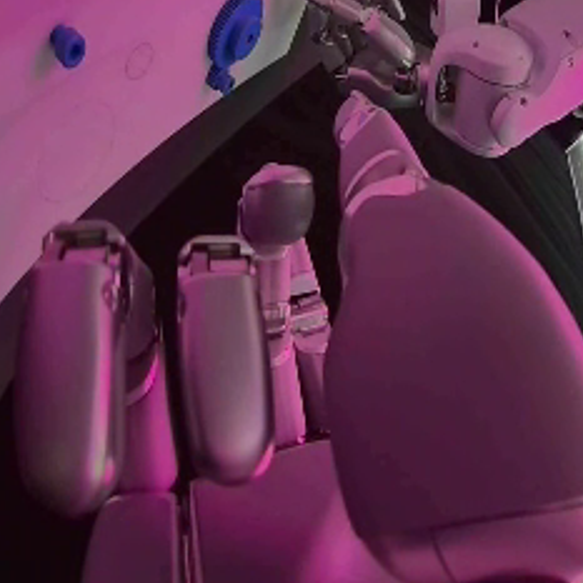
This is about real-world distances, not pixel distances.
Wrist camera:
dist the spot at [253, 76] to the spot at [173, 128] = 15 centimeters
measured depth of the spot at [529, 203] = 151 centimeters
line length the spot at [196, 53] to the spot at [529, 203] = 188 centimeters
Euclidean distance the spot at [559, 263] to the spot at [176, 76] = 202 centimeters
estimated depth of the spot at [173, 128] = 29 centimeters
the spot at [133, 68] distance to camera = 19 centimeters
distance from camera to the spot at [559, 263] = 149 centimeters
